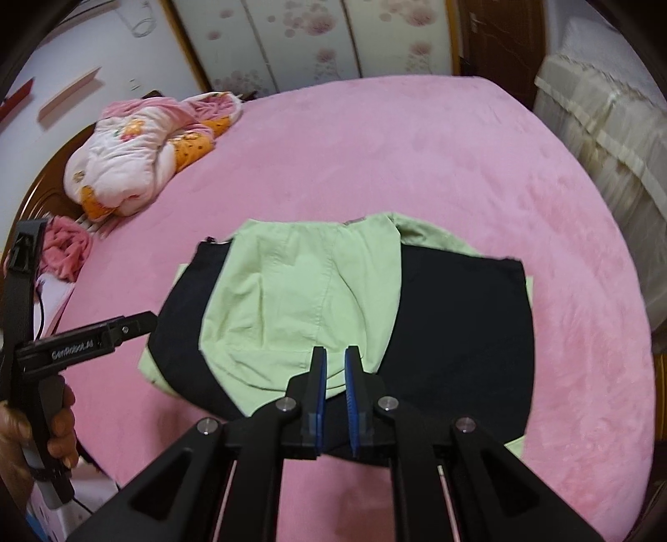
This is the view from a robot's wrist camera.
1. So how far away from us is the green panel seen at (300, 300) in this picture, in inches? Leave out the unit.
13.3
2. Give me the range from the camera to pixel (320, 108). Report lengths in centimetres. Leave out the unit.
77.2
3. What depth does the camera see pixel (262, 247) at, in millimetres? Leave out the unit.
380
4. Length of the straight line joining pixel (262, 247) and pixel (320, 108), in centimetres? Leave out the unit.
71.5
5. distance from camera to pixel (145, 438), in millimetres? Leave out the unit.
265
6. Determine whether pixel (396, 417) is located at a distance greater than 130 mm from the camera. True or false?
False
